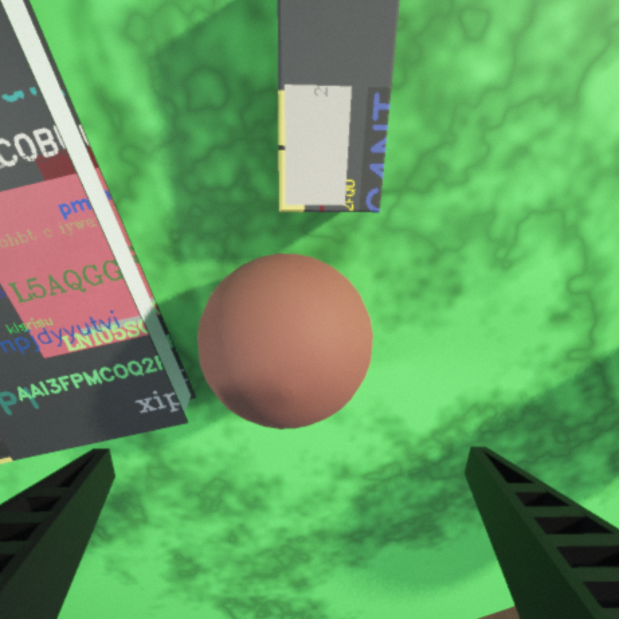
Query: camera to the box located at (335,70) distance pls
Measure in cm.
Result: 10.4 cm
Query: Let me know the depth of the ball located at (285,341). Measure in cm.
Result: 10.6 cm
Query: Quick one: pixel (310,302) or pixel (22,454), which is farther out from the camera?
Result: Pixel (22,454)
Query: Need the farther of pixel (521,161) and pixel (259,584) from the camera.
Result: Pixel (259,584)
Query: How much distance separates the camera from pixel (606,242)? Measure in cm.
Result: 15.7 cm
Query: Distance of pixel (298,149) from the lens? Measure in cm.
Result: 11.2 cm
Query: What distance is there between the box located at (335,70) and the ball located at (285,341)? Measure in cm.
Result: 7.2 cm
